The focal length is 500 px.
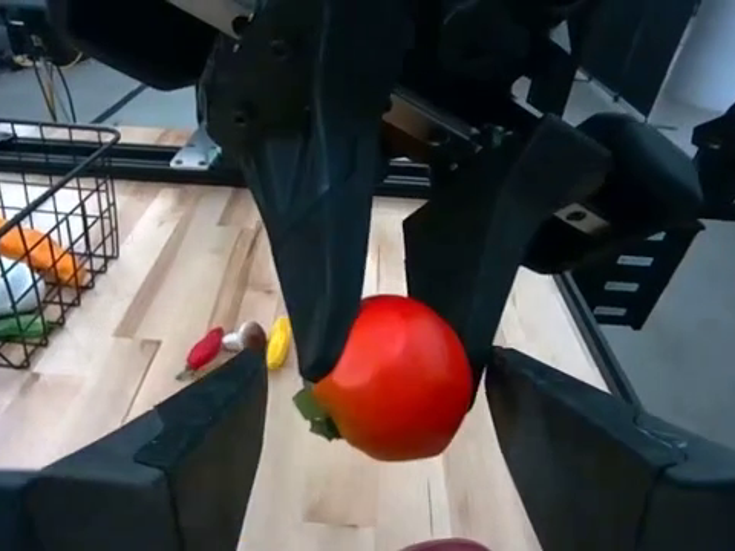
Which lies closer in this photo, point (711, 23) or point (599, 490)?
point (599, 490)

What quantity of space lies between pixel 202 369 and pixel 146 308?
9.9cm

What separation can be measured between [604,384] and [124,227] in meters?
0.492

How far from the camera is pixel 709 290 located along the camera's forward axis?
1953 millimetres

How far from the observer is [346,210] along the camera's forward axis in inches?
3.94

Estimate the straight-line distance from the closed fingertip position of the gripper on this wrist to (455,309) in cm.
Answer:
2.3

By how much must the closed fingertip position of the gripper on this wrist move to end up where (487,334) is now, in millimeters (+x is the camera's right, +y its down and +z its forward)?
(24, -7, 3)

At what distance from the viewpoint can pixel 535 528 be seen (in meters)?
0.088

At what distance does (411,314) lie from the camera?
3.85 inches

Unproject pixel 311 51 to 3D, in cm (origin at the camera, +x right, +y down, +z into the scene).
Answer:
(-1.2, -4.7, 10.3)

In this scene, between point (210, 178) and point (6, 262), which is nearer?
point (6, 262)

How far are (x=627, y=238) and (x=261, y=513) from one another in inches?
9.83

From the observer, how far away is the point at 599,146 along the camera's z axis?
0.133 metres

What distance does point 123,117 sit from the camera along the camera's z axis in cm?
288.9

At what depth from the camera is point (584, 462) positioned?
0.241 ft

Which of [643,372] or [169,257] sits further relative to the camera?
[643,372]

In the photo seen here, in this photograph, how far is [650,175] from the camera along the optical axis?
148mm

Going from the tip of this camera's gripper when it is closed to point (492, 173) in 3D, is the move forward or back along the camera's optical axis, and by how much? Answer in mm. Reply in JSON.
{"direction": "forward", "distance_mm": 24}

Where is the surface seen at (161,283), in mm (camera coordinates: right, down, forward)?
(-196, 8, 457)

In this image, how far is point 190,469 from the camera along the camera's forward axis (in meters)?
0.063

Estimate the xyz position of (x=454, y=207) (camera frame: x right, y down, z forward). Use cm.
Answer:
(2.4, -1.9, 14.3)

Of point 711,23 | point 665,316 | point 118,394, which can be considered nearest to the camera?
point 118,394

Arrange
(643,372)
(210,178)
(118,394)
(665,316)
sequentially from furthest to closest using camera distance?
(665,316) > (643,372) > (210,178) > (118,394)

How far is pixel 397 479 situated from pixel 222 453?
27.2cm

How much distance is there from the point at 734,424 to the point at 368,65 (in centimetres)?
172.7

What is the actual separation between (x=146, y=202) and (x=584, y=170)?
55.0cm

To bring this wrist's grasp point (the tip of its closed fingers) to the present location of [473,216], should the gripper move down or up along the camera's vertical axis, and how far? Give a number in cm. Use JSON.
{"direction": "up", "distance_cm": 3.5}
